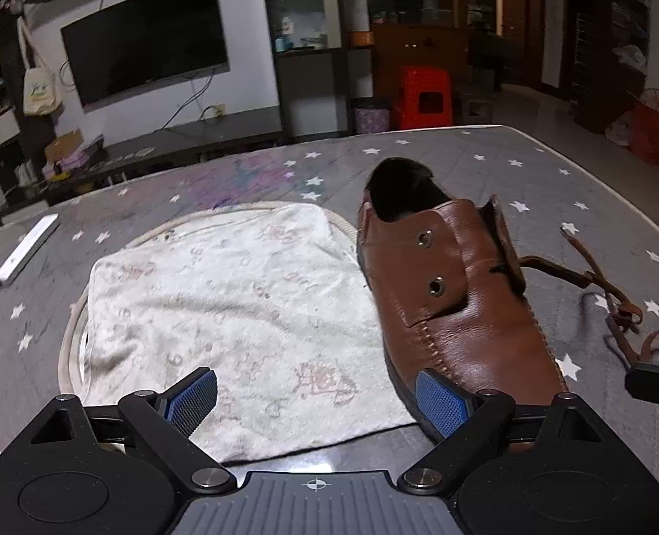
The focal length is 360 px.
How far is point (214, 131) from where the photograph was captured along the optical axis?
6.241 feet

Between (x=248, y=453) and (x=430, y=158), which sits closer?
(x=248, y=453)

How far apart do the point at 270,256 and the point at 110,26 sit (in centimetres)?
226.0

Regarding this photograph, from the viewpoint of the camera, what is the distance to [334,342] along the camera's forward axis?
263 millimetres

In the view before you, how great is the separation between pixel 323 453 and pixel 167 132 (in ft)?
7.717

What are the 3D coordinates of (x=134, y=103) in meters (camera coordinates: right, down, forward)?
(-1.237, -1.076, 1.910)

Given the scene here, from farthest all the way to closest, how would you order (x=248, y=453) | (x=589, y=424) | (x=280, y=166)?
1. (x=280, y=166)
2. (x=248, y=453)
3. (x=589, y=424)

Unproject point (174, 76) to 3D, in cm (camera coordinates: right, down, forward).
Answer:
(-94.8, -121.2, 188.1)

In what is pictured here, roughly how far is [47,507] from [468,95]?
262.2 cm

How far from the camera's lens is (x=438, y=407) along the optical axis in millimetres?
111

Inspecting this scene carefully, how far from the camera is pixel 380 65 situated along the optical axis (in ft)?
6.761

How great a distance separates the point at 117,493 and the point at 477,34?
491.8 cm

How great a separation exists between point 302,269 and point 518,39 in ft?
17.562

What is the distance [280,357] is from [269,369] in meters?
0.013

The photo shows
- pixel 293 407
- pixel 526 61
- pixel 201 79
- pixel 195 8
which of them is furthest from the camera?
pixel 526 61

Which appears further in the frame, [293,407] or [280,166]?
[280,166]

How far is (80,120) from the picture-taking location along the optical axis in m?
1.848

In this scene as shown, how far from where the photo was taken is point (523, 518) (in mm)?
41

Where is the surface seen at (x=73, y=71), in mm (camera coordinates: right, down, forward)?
(-1605, -1283, 1611)

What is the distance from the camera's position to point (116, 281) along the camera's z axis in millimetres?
330

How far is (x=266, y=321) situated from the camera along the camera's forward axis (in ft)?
0.927

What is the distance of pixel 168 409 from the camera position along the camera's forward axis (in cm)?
9.0

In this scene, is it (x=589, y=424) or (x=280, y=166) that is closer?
(x=589, y=424)
